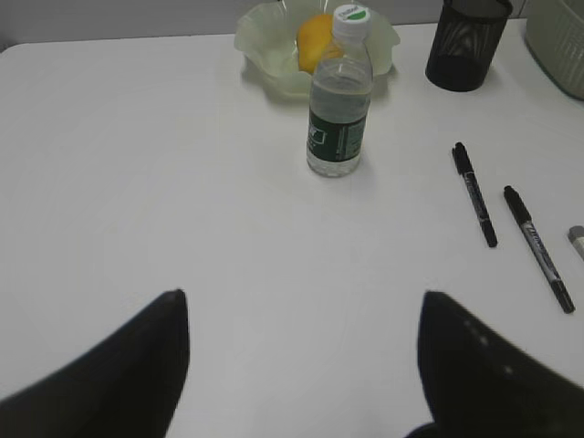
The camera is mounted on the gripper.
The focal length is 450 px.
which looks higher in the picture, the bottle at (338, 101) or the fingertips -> The bottle at (338, 101).
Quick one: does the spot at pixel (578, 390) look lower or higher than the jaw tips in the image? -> Lower.
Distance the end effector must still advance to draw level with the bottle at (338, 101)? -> Roughly 322mm.
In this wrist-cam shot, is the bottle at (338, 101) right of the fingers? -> yes
